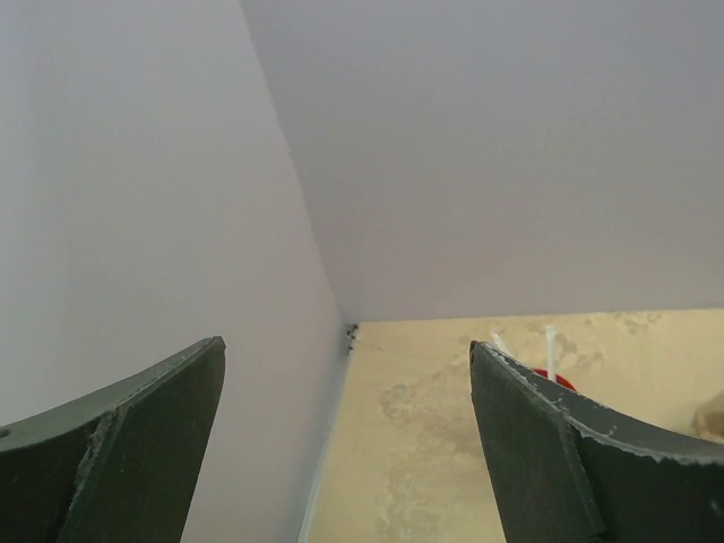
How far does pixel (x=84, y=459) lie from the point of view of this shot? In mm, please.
73 mm
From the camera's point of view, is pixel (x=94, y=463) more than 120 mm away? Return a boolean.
false
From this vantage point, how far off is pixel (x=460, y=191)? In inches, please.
28.4 in
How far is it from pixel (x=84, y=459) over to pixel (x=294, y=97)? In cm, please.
67.0 cm
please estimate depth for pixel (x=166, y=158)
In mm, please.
444 mm
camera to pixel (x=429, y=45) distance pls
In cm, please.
59.5 cm
